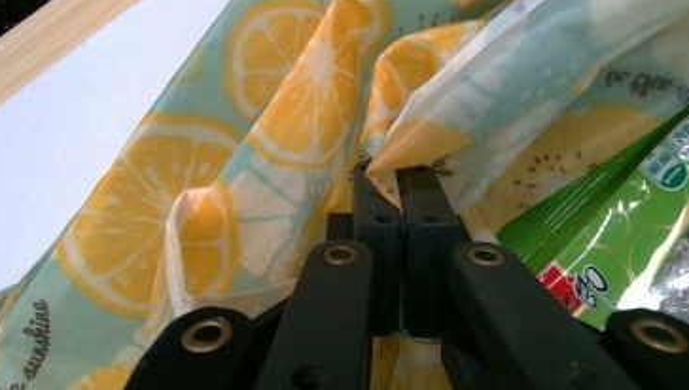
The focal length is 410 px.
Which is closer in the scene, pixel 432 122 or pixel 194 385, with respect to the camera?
pixel 194 385

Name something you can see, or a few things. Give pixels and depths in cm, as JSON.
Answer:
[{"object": "packet", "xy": [659, 201], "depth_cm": 9.0}]

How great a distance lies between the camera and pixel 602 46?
73 mm

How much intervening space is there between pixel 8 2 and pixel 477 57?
1679 mm

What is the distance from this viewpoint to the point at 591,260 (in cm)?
8.8

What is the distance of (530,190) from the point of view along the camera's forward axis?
0.298 feet

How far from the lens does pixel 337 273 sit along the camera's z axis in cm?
6.8

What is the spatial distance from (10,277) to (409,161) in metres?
0.170

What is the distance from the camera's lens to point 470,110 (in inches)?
3.43

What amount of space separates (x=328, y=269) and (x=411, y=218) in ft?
0.066

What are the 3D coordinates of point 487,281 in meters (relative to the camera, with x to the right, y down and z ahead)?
(0.022, 0.013, 0.063)

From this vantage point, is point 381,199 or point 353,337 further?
point 381,199

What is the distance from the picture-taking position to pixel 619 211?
0.091 meters

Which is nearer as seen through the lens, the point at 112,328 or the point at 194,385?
the point at 194,385

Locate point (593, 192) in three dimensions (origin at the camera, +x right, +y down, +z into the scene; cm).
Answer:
(5.9, -0.1, 9.5)

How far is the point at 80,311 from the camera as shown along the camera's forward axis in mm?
102

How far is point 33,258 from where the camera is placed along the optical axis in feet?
0.553
